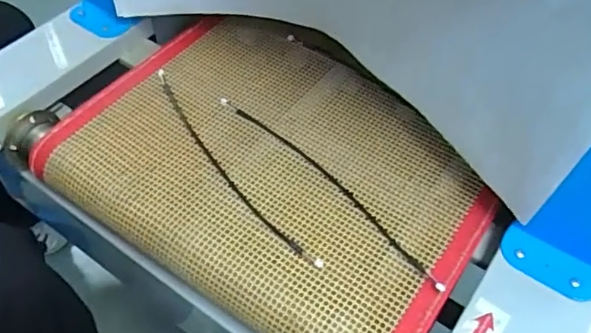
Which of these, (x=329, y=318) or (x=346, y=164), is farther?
(x=346, y=164)

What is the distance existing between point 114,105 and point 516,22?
0.38m

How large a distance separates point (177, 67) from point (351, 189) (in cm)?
24.1

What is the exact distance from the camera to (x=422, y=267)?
1.457 ft

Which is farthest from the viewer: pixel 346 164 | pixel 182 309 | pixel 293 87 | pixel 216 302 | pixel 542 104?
pixel 182 309

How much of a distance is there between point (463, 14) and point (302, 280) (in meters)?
0.24

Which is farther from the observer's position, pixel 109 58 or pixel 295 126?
pixel 109 58

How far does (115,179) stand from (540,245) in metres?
0.37

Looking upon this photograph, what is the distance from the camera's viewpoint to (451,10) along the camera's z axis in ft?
1.37

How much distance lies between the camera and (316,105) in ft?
1.85

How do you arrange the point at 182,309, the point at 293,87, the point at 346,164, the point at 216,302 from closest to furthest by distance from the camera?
1. the point at 216,302
2. the point at 346,164
3. the point at 293,87
4. the point at 182,309

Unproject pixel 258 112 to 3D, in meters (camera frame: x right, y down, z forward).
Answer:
(-0.037, -0.054, 0.554)

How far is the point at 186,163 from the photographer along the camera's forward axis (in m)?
0.51

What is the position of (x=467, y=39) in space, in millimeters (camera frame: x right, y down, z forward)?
(134, -99, 425)

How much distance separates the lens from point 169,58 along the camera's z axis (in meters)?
0.61

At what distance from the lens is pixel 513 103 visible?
41.4cm

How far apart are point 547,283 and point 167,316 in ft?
2.43

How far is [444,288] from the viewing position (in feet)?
1.40

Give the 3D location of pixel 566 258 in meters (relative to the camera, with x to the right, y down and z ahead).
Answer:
(0.215, 0.073, 0.433)

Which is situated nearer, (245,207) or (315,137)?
(245,207)

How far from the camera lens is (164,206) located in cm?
49.2

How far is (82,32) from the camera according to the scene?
0.62m
